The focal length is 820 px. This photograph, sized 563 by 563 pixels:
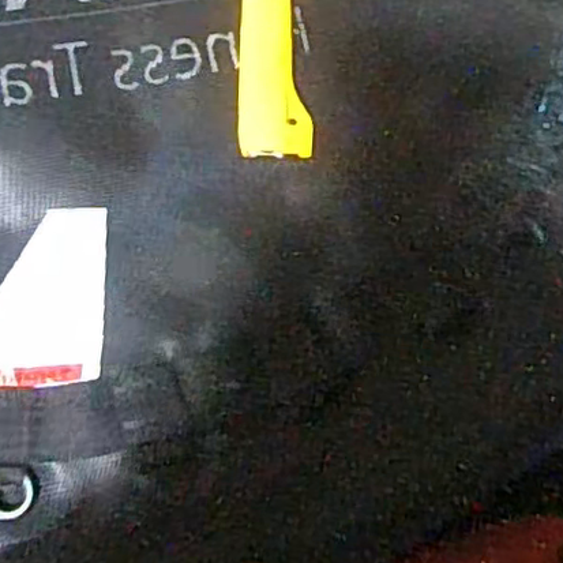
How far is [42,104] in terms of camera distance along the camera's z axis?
44.7 cm

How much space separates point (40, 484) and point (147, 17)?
259 mm

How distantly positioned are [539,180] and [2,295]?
0.299 m

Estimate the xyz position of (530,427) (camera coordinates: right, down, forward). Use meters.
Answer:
(0.133, 0.076, 0.452)

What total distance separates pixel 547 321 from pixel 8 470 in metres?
0.290

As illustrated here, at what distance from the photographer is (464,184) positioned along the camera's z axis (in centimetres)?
45.5

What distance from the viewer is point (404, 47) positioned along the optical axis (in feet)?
1.543

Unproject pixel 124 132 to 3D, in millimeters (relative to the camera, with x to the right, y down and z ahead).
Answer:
(-89, -85, 456)

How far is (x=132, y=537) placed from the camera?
41.9 centimetres

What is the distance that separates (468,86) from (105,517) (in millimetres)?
304

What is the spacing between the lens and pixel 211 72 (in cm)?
46.5

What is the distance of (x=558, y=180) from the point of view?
460 mm

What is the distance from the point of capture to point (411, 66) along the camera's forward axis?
0.469 meters

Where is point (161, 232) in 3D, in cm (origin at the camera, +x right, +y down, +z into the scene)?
(-6.5, -2.7, 44.1)

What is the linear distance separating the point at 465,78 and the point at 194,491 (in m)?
0.272

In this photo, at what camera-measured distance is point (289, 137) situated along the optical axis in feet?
1.469

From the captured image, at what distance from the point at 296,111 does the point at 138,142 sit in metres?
0.091

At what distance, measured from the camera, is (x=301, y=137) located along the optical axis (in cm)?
45.0
